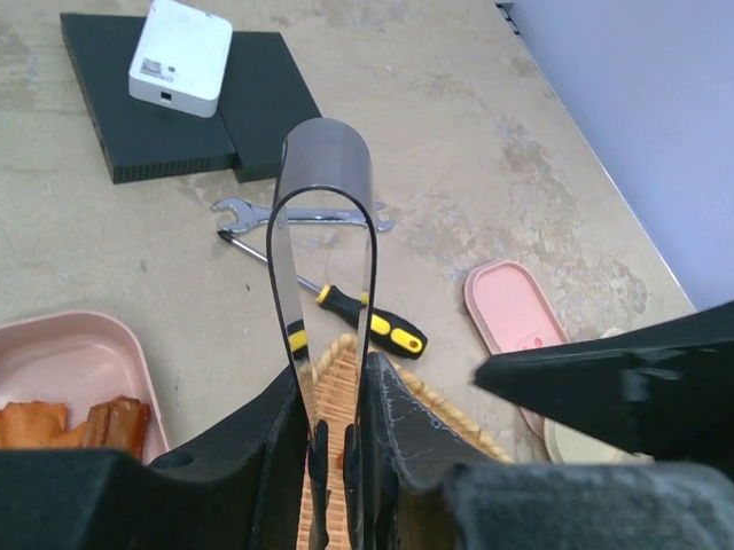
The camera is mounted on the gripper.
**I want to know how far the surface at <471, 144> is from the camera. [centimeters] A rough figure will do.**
60 centimeters

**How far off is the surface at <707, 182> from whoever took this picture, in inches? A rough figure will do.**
26 inches

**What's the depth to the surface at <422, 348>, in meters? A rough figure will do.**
0.42 meters

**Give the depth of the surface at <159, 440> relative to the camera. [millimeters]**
313 millimeters

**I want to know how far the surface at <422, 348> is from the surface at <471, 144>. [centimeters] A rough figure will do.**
30 centimeters

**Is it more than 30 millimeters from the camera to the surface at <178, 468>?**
yes

